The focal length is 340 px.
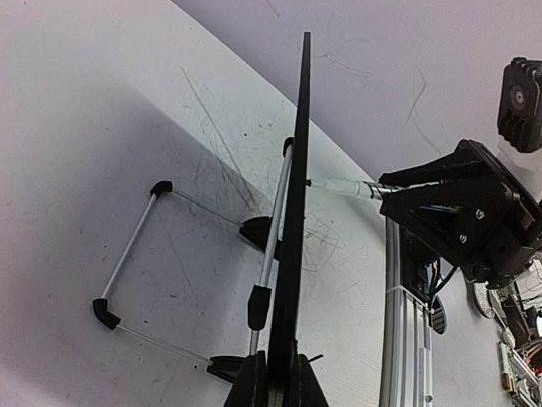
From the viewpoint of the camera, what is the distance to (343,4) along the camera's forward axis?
540 mm

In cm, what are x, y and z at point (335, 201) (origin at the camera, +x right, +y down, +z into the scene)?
(10.4, -0.2, 54.7)

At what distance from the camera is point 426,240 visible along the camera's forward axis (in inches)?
8.09

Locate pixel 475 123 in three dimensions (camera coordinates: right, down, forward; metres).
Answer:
(0.411, -0.158, 0.589)

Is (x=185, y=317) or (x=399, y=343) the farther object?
(x=399, y=343)

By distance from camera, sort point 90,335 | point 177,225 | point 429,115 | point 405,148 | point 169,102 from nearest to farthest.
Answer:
point 90,335
point 177,225
point 169,102
point 429,115
point 405,148

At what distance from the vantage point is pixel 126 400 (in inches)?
7.94

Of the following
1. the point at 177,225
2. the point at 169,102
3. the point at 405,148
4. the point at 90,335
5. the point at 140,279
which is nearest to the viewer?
the point at 90,335

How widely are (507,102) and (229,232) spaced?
0.935 feet

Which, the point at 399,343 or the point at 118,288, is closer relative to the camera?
the point at 118,288

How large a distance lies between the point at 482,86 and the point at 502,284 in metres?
0.51

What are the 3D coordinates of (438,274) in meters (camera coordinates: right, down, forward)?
(0.302, 0.130, 0.560)

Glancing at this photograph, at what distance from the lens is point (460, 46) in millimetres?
517

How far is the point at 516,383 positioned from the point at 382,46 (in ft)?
2.86

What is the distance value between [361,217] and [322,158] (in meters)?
0.12

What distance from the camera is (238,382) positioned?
7.6cm

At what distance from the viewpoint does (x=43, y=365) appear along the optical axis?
17.8cm

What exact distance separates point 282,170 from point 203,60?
23.1cm

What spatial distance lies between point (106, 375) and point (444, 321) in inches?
21.85

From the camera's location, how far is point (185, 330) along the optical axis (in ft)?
0.87

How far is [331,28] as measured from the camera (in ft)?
1.88

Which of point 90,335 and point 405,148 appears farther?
point 405,148

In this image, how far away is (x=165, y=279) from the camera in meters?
0.28
